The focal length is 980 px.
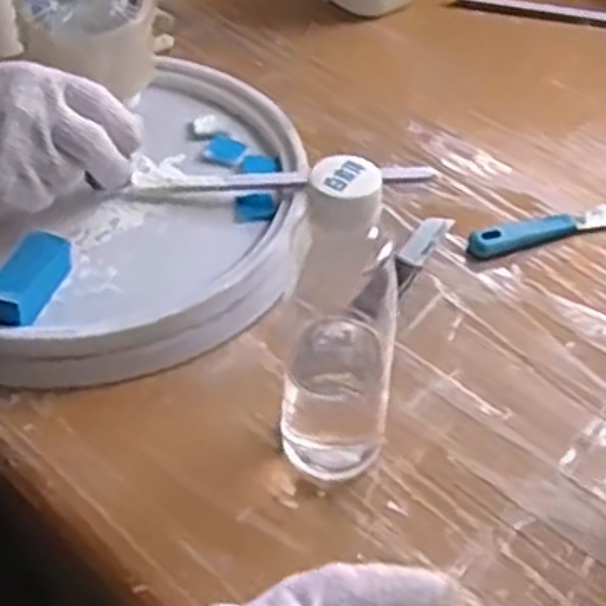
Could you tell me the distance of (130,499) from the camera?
52.2cm

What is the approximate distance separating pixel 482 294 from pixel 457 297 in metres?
0.017

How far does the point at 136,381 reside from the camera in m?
0.577

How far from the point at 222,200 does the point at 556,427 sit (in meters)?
0.260

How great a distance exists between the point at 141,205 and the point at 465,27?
385 mm

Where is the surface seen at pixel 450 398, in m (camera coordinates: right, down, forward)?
(0.086, 0.056, 0.572)

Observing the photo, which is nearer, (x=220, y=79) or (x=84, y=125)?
(x=84, y=125)

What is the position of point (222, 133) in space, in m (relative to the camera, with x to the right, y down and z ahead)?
(-0.057, -0.121, 0.696)

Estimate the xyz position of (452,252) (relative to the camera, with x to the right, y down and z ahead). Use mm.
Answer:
(101, -34, 659)

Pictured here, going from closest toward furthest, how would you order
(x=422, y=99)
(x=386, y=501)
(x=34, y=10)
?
(x=386, y=501), (x=34, y=10), (x=422, y=99)

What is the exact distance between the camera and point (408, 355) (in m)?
0.593

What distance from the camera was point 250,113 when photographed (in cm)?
70.0

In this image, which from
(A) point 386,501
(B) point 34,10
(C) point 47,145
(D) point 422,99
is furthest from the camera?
(D) point 422,99

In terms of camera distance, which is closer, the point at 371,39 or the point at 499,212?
the point at 499,212

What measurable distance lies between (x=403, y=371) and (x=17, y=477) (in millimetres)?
224

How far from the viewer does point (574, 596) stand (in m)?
0.488

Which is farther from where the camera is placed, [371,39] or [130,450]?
[371,39]

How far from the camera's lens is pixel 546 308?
2.029ft

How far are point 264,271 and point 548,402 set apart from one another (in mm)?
184

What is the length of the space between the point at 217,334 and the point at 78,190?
0.472 ft

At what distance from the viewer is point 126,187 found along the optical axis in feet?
2.129

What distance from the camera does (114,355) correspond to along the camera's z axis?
57.6 centimetres

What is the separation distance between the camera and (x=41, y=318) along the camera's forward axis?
0.577 meters
